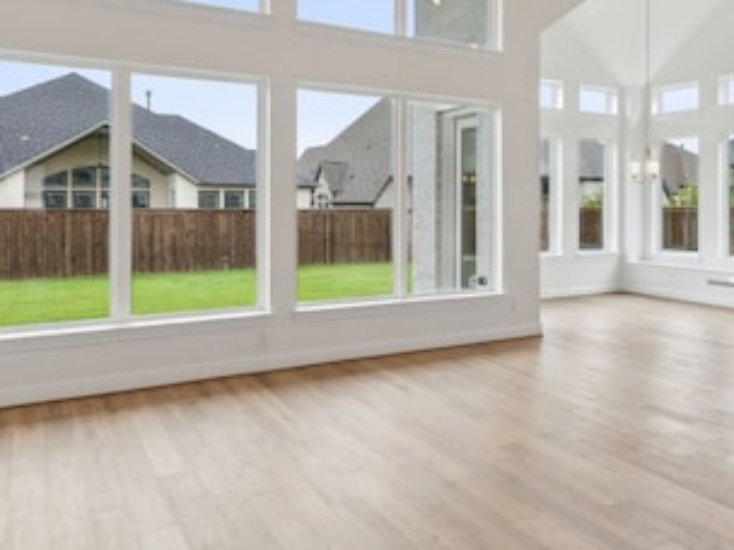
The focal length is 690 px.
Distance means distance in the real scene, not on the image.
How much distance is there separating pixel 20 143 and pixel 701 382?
524cm

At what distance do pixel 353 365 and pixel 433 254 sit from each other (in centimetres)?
153

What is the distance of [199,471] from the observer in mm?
3819

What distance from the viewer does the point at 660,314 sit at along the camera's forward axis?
796 centimetres

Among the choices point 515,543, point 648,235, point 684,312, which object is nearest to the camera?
point 515,543

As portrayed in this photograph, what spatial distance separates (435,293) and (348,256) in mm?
1008

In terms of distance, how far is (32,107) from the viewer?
17.1ft

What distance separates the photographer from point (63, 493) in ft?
12.0

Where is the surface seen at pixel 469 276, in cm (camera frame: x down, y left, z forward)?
(0, -109, 704)

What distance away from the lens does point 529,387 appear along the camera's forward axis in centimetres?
509

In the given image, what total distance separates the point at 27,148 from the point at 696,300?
25.4 ft

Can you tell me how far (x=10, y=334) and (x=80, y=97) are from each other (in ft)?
5.63

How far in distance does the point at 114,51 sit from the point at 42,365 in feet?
7.40

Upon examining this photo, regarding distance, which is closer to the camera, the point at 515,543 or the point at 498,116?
the point at 515,543

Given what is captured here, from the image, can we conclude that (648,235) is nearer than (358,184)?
No

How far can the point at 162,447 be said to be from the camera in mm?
4203

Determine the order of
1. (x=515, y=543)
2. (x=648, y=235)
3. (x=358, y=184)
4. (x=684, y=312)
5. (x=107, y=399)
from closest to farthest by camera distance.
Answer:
(x=515, y=543) → (x=107, y=399) → (x=358, y=184) → (x=684, y=312) → (x=648, y=235)

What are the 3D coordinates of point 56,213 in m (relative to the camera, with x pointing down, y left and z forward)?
(-0.48, 2.16, 5.34)

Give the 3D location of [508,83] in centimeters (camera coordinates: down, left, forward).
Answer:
(-196, -145, 667)

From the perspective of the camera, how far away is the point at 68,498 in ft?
11.8

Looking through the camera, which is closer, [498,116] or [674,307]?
[498,116]

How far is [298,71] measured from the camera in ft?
19.0

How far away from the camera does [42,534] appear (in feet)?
10.6
